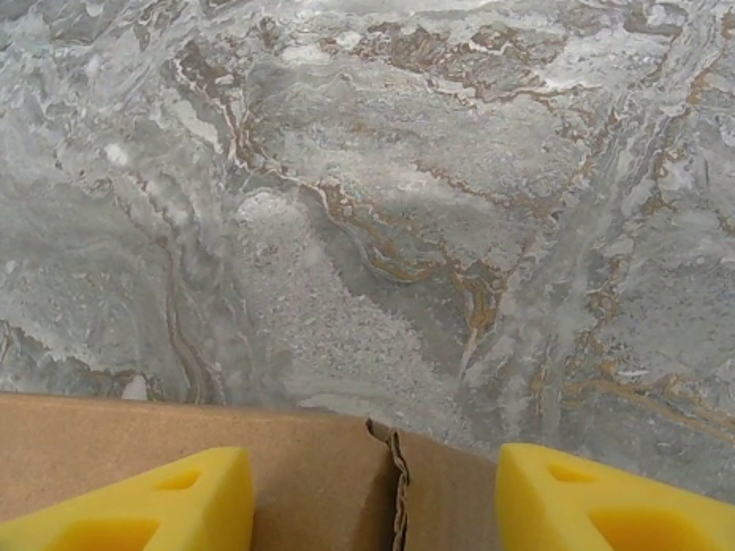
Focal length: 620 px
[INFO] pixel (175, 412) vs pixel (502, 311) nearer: pixel (175, 412)
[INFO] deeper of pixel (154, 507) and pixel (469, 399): pixel (469, 399)
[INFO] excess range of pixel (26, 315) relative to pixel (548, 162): 14.4 cm
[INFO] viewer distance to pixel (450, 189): 29.1 cm
